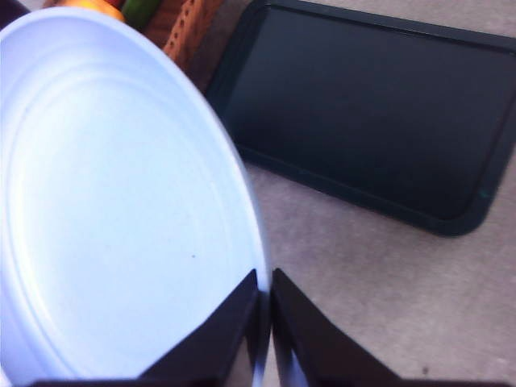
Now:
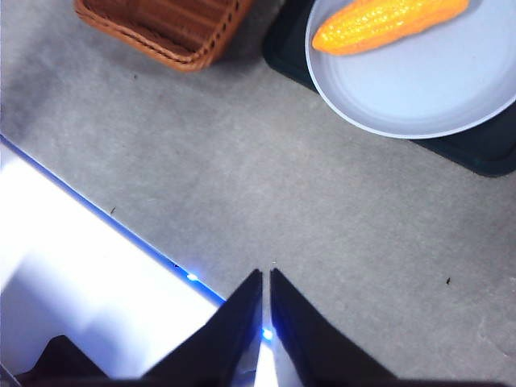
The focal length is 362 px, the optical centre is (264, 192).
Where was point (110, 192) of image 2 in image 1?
hidden
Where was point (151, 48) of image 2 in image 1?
hidden
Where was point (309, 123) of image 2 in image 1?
hidden
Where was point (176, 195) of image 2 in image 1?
hidden
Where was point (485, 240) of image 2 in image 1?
[460, 314]
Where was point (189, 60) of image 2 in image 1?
hidden
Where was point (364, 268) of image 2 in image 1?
hidden
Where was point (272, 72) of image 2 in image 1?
hidden
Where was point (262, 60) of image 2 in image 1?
hidden
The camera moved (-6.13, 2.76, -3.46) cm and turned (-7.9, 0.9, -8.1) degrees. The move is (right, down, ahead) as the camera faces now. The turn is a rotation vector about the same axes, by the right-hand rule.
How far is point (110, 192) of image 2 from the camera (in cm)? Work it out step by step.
Match in image 1: hidden, so can't triangulate
Depth ≈ 41.4 cm
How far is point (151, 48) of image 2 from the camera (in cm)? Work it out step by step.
Match in image 1: hidden, so can't triangulate
Depth ≈ 35.5 cm
